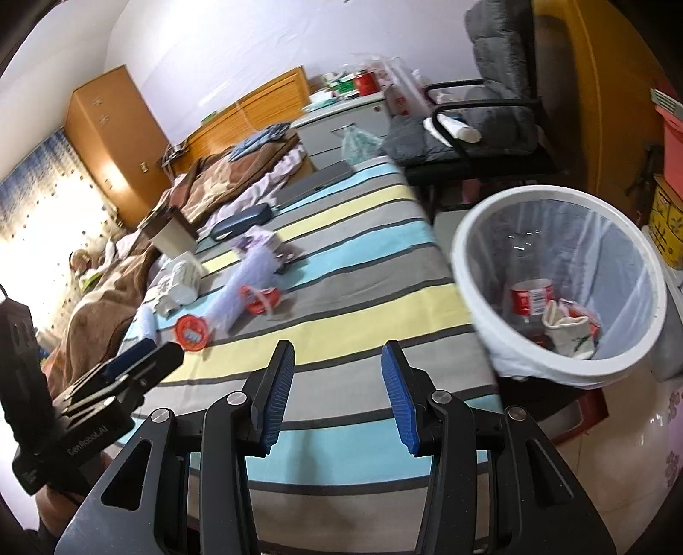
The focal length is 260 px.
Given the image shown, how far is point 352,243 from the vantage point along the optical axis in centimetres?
29.6

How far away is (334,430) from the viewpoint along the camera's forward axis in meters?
0.163

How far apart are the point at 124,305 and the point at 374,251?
781 millimetres

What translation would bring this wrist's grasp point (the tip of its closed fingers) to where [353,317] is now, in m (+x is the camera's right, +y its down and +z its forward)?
(0.015, -0.007, 0.099)

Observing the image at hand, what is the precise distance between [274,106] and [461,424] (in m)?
1.563

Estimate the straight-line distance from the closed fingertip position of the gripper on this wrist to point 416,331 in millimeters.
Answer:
88

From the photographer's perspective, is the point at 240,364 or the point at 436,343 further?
the point at 240,364

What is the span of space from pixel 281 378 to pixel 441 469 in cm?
6.4

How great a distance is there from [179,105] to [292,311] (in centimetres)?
217.7

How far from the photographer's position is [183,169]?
170.8 cm

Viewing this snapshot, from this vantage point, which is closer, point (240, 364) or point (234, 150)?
point (240, 364)

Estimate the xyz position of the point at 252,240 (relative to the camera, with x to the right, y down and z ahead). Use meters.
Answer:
(-0.112, -0.060, 0.342)

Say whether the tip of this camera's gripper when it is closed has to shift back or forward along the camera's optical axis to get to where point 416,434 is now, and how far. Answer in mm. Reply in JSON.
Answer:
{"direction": "back", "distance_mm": 64}

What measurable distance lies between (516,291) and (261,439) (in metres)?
0.308

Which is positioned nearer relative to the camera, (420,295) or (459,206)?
(420,295)

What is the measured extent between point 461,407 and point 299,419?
14.3 cm

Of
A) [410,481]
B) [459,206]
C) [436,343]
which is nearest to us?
[410,481]

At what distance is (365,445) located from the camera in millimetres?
148

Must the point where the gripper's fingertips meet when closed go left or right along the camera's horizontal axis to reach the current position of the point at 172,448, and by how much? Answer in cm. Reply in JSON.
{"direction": "left", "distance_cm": 4.7}

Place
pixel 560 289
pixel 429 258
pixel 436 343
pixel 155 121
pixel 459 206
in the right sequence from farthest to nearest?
1. pixel 155 121
2. pixel 459 206
3. pixel 560 289
4. pixel 429 258
5. pixel 436 343

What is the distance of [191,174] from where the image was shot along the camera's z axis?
54.41 inches

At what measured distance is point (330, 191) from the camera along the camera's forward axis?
43.4 centimetres

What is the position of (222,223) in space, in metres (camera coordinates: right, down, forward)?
(-0.226, -0.121, 0.485)

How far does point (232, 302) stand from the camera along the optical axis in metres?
0.280

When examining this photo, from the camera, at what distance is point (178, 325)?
10.47 inches

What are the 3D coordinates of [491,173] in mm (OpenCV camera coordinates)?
(373, -263, 505)

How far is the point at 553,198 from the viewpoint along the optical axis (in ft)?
0.736
